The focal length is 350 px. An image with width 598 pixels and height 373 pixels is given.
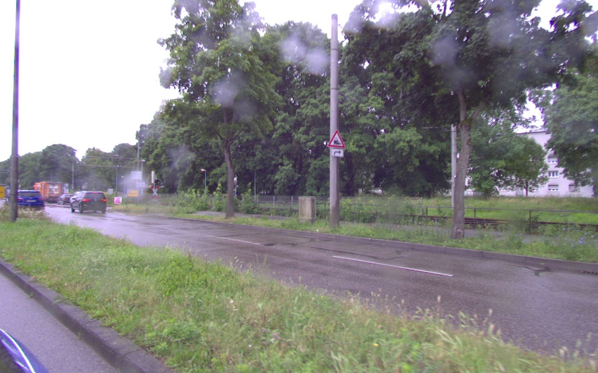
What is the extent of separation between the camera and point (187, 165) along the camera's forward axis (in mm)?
58596

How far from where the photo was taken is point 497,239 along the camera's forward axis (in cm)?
1012

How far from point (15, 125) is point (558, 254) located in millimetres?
17689

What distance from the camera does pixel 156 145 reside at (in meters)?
60.2

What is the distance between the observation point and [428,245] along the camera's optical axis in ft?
34.3

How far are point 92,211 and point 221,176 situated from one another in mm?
20754

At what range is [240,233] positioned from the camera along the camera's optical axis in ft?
47.0

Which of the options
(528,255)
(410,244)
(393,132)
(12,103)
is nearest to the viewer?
(528,255)

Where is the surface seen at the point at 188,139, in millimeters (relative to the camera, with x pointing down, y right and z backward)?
(-6773, -16407, -51850)

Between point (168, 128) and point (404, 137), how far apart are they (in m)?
42.3

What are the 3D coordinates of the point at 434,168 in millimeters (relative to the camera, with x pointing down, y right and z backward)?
(-1836, 14379, -37090)

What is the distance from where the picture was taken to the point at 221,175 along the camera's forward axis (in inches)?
1840

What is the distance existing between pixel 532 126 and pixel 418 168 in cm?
1451

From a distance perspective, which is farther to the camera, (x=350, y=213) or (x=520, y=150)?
(x=520, y=150)

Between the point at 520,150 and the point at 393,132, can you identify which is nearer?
the point at 520,150

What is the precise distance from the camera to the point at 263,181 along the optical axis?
38438mm

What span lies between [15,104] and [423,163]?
33.2 meters

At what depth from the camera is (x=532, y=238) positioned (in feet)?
32.4

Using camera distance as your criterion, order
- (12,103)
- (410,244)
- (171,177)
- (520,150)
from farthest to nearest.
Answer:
(171,177) → (520,150) → (12,103) → (410,244)

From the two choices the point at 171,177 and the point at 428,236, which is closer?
the point at 428,236

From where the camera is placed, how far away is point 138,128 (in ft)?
225

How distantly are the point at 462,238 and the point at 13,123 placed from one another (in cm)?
1595

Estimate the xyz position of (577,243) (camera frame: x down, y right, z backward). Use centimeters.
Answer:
(136, 681, -852)
